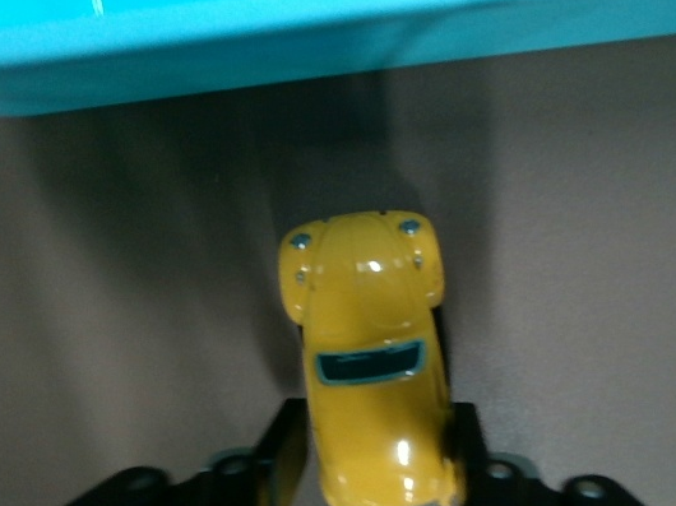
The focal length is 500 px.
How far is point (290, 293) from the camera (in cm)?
14.1
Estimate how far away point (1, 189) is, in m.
0.156
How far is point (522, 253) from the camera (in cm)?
16.6
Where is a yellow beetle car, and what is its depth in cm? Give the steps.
Location: (373, 368)
Opposite edges: (305, 375), (442, 366)
Span in pixels = √((442 − 305)² + (375 − 366)²) = 137 px
Real span ≈ 3.9 cm
Distance = focal length × real span ÷ span in pixels = 500 × 3.9 ÷ 137 = 14.2 cm
